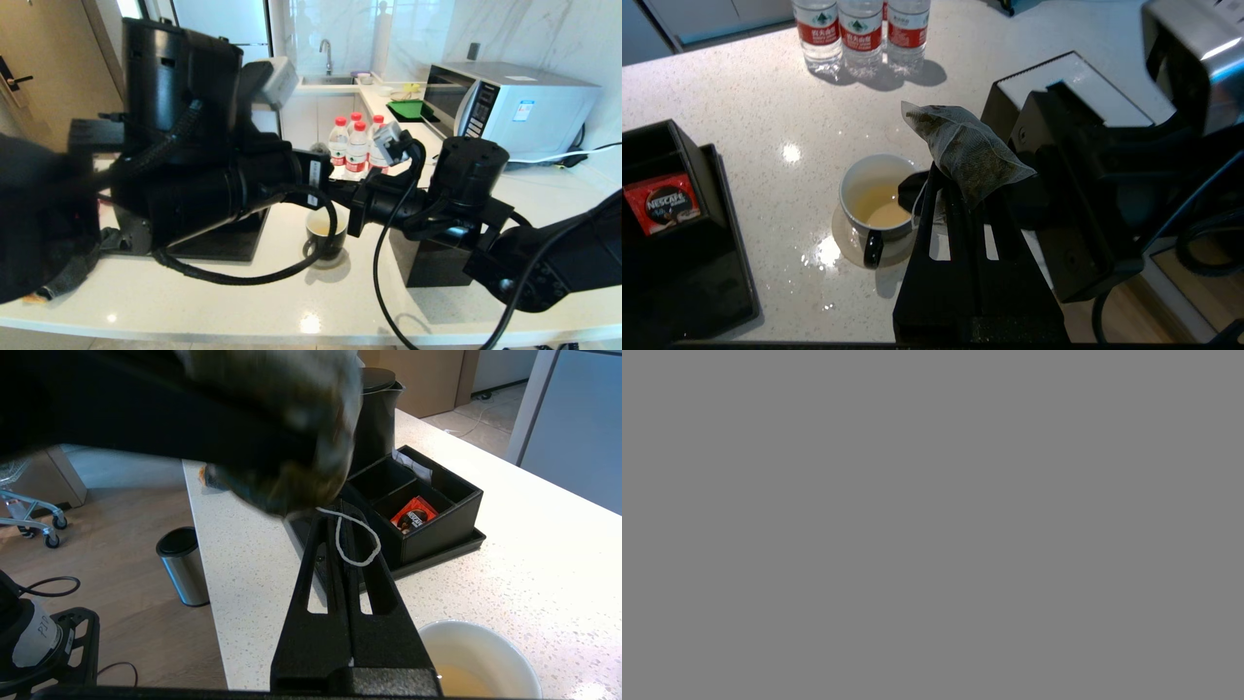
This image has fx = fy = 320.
**Question:** Distance from camera: which is greater, the cup @ (874, 194) or the tabletop @ (768, 98)?
**Answer:** the tabletop

**Question:** how far away is the spot at (1136, 39) from the camera in this shot
No need to be exact.
**Answer:** 27 inches

**Question:** What depth does the camera see the spot at (796, 223) at? No need to be exact.
**Answer:** 16 inches

**Question:** Less than 140 inches between the lens and the spot at (713, 15)?
**Answer:** yep

